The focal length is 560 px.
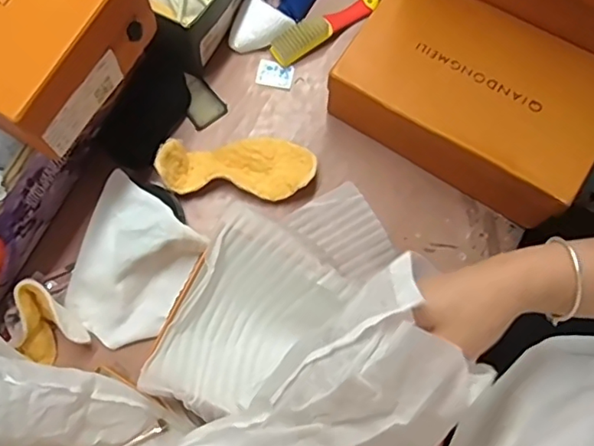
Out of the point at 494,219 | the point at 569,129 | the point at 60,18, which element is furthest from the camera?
the point at 494,219

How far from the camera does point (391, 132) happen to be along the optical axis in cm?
64.5

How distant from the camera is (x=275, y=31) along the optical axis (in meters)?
0.709

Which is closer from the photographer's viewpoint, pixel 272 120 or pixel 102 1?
pixel 102 1

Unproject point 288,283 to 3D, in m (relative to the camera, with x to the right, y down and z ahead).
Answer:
(-0.009, 0.060, 0.556)

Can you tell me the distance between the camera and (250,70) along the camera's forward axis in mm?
719

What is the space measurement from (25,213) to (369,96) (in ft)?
1.258

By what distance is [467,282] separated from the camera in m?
0.357

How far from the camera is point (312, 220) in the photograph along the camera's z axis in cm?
66.1

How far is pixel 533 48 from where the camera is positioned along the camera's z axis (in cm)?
61.3

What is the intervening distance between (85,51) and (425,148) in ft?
1.184

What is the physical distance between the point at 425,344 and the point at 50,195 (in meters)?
0.458

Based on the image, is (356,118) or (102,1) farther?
(356,118)

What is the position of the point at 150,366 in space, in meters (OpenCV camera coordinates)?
(-0.139, 0.136, 0.525)

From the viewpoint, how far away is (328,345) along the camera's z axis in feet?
1.145

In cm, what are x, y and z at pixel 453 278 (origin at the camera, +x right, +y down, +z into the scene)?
(10.1, 3.6, 36.1)

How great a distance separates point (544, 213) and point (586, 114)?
4.34 inches

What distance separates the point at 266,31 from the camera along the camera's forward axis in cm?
70.5

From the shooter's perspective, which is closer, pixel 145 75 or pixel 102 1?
pixel 102 1

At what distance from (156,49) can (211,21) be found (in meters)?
0.074

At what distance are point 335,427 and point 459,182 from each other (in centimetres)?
40.4

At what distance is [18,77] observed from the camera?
453 mm

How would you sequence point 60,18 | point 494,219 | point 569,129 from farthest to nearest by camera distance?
point 494,219 > point 569,129 > point 60,18
